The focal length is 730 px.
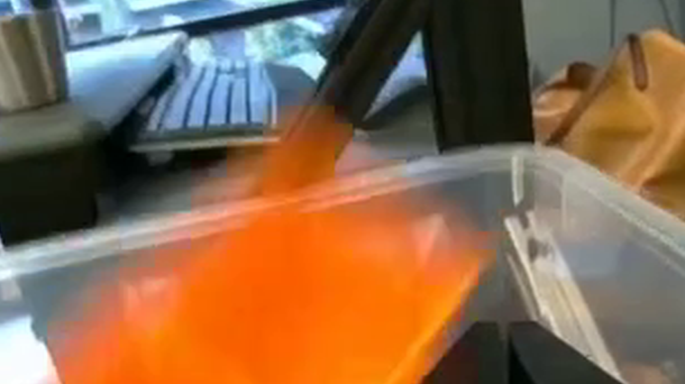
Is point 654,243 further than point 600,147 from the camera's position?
No

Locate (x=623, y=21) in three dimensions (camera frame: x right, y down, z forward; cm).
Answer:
(47.5, -28.8, 119.9)

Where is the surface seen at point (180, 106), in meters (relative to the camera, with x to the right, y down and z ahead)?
(-0.163, -0.087, 0.772)

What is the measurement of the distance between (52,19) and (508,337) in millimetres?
652

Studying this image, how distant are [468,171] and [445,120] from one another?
29mm

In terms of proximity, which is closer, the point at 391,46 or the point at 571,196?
the point at 571,196

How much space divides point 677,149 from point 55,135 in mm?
809

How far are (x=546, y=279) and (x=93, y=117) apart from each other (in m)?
0.431

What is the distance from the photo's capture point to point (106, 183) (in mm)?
608

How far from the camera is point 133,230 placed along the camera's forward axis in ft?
0.974

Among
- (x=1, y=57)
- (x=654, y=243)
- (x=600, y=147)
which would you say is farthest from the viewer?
(x=600, y=147)

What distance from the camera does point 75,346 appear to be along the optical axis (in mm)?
284

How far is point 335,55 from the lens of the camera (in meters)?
0.298

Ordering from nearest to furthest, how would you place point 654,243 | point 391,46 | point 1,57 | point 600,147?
1. point 654,243
2. point 391,46
3. point 1,57
4. point 600,147

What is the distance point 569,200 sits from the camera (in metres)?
0.256

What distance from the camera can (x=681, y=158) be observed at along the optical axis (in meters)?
0.995

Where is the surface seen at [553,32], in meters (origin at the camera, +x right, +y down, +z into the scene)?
(0.362, -0.271, 1.222)

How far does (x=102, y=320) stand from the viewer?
0.288 meters

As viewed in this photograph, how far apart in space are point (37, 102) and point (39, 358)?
42.3 cm

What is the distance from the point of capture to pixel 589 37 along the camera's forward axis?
1.213 metres

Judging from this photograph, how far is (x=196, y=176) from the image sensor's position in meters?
0.657

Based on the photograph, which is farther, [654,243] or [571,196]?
[571,196]

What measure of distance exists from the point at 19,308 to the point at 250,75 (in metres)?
0.676
